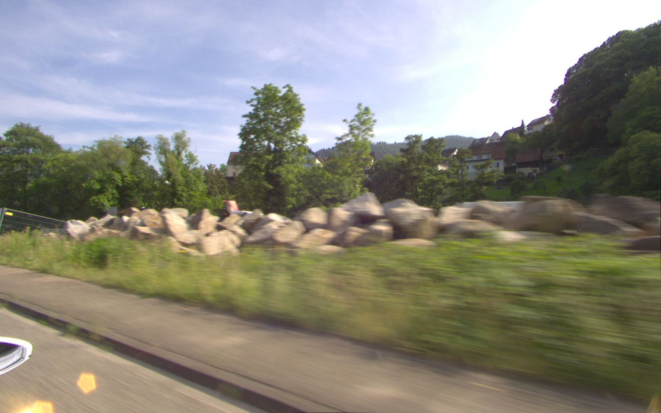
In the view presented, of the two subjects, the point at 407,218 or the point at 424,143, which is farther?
the point at 424,143

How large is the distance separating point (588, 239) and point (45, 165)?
5695cm

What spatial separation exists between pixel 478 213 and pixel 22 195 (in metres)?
49.7

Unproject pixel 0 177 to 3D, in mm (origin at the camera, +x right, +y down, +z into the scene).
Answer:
(-44905, -4638, 45881)

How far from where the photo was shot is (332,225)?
9216 millimetres

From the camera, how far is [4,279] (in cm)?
745

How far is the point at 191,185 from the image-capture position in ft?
130

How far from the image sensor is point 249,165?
3015 centimetres

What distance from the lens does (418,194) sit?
60980 millimetres

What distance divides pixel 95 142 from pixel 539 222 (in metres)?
39.2

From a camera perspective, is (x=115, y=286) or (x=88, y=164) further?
(x=88, y=164)

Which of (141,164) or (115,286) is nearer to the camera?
(115,286)

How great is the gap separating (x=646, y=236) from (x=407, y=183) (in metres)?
56.2

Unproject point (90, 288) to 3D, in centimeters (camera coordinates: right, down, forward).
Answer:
(-460, 139, 647)

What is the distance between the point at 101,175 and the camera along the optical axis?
33.5 m

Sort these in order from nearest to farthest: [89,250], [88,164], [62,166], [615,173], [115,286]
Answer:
[115,286] < [89,250] < [88,164] < [62,166] < [615,173]

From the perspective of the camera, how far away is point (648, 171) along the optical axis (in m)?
49.7

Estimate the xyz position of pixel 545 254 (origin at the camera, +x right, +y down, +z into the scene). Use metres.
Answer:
(3.26, 0.61, 5.14)

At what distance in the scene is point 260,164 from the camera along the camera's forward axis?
29.2 metres

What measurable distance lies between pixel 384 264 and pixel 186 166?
41.1 meters

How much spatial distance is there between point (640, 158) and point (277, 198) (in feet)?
179

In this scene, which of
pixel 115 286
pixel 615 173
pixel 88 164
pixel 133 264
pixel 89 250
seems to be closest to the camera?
pixel 115 286

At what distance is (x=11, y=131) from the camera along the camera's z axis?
41294mm
